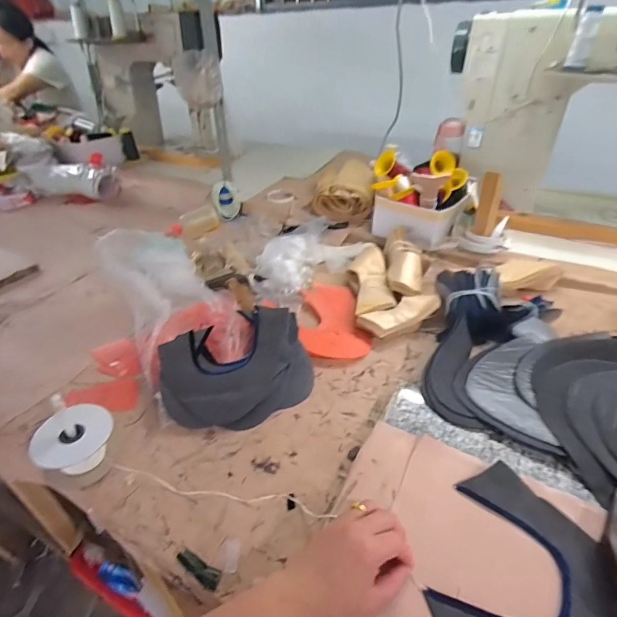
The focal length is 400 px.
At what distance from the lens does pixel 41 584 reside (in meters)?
1.054

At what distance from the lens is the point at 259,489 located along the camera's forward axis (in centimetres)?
48.7

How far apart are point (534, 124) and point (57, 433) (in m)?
1.082

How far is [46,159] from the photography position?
1282mm

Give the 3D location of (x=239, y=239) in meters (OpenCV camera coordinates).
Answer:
(-0.176, -0.176, 1.005)

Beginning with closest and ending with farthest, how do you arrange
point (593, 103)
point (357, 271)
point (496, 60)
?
point (357, 271)
point (496, 60)
point (593, 103)

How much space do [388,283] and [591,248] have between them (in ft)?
1.741

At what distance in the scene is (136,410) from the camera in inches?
23.07

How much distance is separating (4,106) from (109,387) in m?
1.252

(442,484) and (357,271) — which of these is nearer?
(442,484)

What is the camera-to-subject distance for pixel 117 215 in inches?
46.52

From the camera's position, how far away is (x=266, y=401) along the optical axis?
22.54 inches

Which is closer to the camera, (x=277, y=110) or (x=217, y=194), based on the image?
(x=217, y=194)

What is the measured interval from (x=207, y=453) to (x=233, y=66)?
4.793ft

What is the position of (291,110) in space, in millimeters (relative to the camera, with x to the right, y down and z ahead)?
(-73, -857, 1718)

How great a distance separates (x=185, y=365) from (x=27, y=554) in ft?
3.136

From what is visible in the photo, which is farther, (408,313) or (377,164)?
(377,164)

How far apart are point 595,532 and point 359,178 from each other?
84.3 centimetres

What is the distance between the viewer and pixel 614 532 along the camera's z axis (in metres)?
0.393

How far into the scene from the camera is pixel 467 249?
866 millimetres

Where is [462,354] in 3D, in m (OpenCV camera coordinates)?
(0.242, 0.072, 0.621)

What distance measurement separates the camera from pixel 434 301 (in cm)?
71.1

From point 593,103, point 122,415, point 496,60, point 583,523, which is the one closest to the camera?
point 583,523
